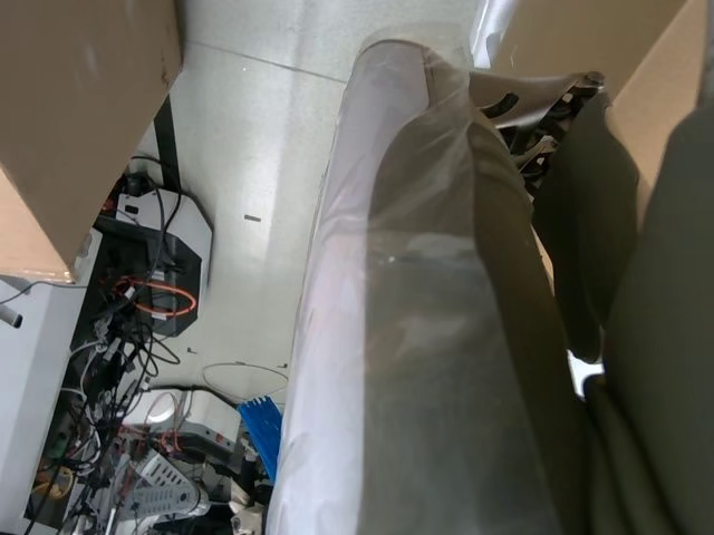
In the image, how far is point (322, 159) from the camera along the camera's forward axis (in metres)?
0.909
